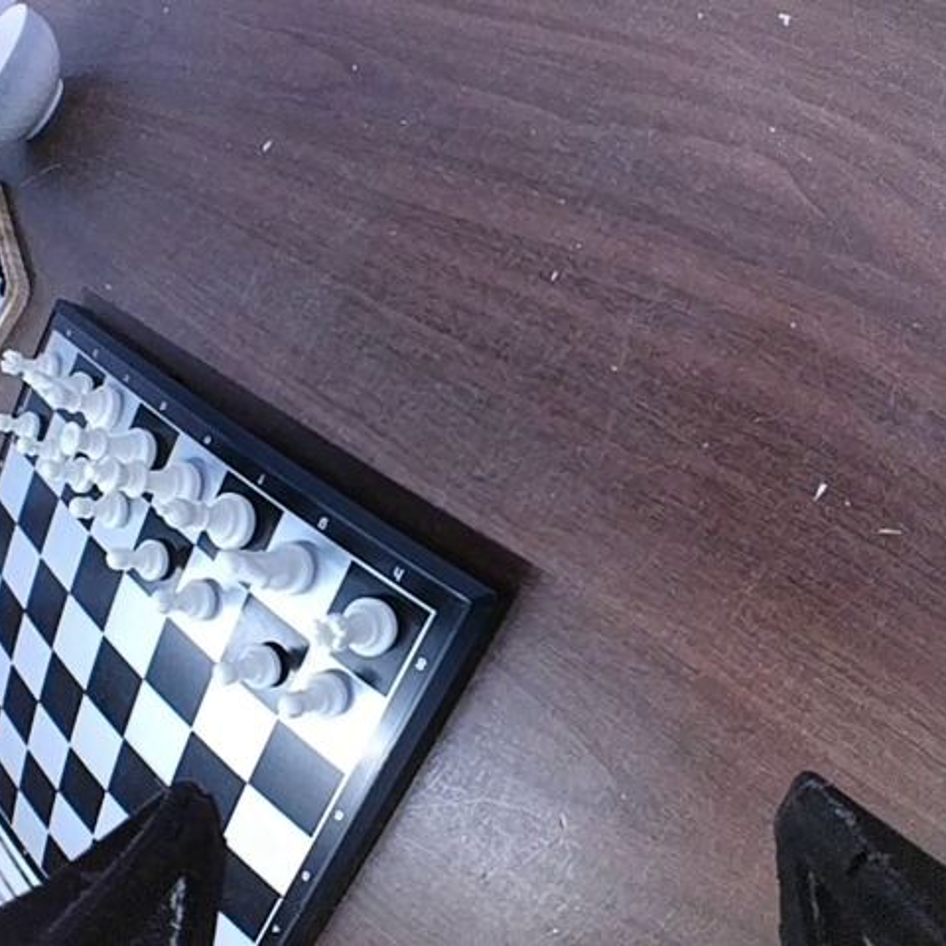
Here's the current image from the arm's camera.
Figure out whether the board seen at (83,704) lies left or right of the hand. left
how much further does the gripper need to advance to be level with the board seen at (83,704)
In inches, please. 4.8
